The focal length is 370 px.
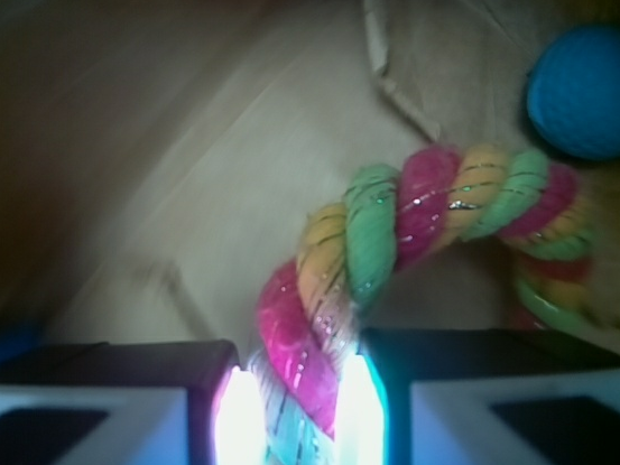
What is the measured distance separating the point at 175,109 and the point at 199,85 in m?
0.011

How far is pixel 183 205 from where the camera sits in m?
0.127

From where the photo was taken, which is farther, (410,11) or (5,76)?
(410,11)

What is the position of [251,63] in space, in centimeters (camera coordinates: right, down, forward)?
(-2.0, -5.9, 12.6)

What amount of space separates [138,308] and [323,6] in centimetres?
12.5

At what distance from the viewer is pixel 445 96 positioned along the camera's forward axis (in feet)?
0.406

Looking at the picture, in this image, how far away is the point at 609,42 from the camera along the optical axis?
9.6 cm

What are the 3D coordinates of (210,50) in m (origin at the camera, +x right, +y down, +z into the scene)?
(-0.033, -0.062, 0.121)

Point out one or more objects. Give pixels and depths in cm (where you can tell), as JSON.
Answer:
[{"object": "round blue ball", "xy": [591, 91], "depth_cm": 9.8}, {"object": "thick glossy twisted multicolored rope", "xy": [313, 363]}]

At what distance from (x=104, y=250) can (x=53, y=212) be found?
0.021 metres

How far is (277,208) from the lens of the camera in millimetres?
127

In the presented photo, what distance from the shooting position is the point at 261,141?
0.127 meters

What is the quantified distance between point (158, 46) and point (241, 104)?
3.2 centimetres

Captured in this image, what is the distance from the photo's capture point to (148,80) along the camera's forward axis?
0.115 meters

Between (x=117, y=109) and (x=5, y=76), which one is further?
(x=117, y=109)

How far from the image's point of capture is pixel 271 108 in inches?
5.00

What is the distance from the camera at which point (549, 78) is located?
103 mm
